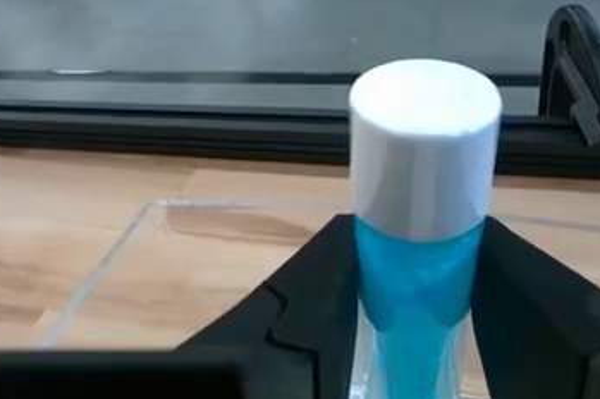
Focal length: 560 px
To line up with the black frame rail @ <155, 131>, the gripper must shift left.
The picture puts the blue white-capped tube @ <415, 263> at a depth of 3 inches.
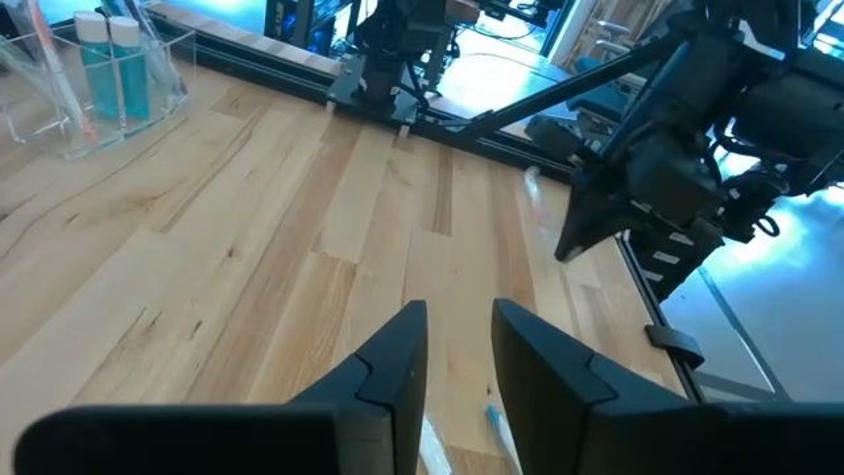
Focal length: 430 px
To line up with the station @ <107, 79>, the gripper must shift left.
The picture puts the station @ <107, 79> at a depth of 15 inches.
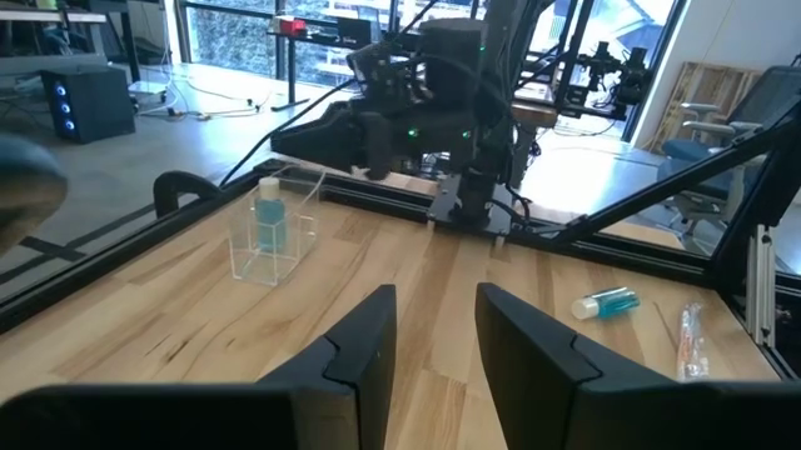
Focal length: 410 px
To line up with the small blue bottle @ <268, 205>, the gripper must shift left.
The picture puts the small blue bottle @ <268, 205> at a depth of 19 inches.
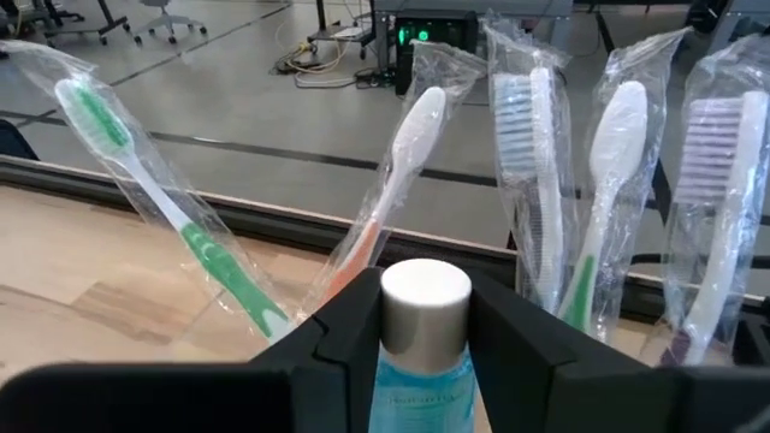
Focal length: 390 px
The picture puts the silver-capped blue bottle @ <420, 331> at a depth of 3 inches.
